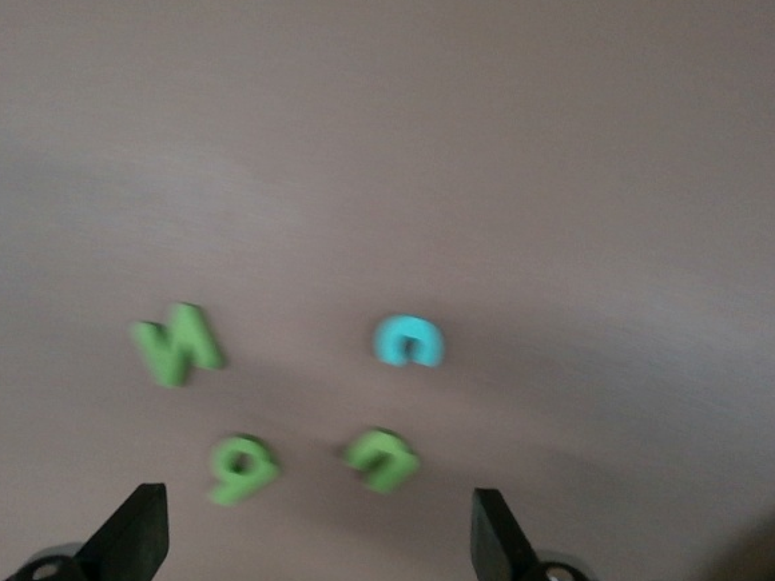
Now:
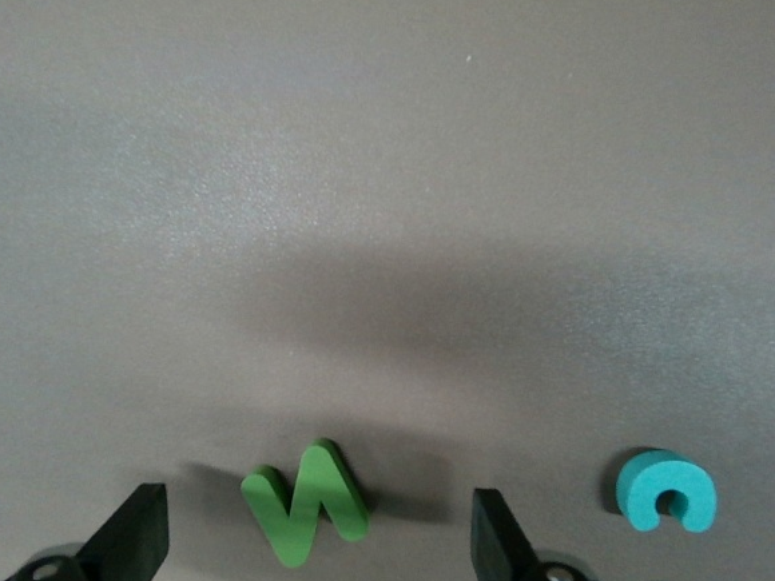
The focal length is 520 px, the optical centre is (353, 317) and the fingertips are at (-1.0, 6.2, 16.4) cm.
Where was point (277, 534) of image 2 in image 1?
[158, 364]
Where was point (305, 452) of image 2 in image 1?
[177, 308]
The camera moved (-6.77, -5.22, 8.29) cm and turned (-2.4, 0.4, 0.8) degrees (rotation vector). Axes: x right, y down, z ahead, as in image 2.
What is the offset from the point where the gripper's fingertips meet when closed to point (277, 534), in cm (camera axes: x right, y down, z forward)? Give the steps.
In image 1: (158, 364)
Lens distortion: small
With the camera's turn undone = (158, 364) rotated by (2.4, -0.4, -0.8) degrees = (155, 345)
Parallax in y = 345 - 534 = -189 px
Pixels from centre = 345 - 317 = 28 px
Depth = (focal length * move down - pixels from centre * move ahead) / parallax = (520 * (-5.22) - 28 * 8.29) / (-189) = (-2714.4 - 232.12) / (-189) = -2946.52 / (-189) = 15.6 cm
Right of the camera = (x - centre x) * depth / focal length = (277 - 353) * 15.6 / 520 = -2.3 cm
Down from the camera = (y - centre y) * depth / focal length = (534 - 317) * 15.6 / 520 = 6.5 cm
Offset = (right, down, depth) - fingertips = (-2.3, 6.5, 15.6) - (-1.0, 6.2, 16.4) = (-1.3, 0.3, -0.8) cm
Between the fingers? yes
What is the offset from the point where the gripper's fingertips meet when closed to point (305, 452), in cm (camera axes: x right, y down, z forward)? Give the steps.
In image 1: (177, 308)
Lens distortion: small
With the camera's turn undone = (177, 308) rotated by (2.4, -0.4, -0.8) degrees = (172, 289)
Parallax in y = 289 - 452 = -163 px
Pixels from centre = 289 - 317 = -28 px
Depth = (focal length * move down - pixels from centre * move ahead) / parallax = (520 * (-5.22) - (-28) * 8.29) / (-163) = (-2714.4 - (-232.12)) / (-163) = -2482.28 / (-163) = 15.2 cm
Right of the camera = (x - centre x) * depth / focal length = (305 - 353) * 15.2 / 520 = -1.4 cm
Down from the camera = (y - centre y) * depth / focal length = (452 - 317) * 15.2 / 520 = 3.9 cm
Offset = (right, down, depth) - fingertips = (-1.4, 3.9, 15.2) - (-1.0, 6.2, 16.4) = (-0.4, -2.3, -1.2) cm
Between the fingers? no
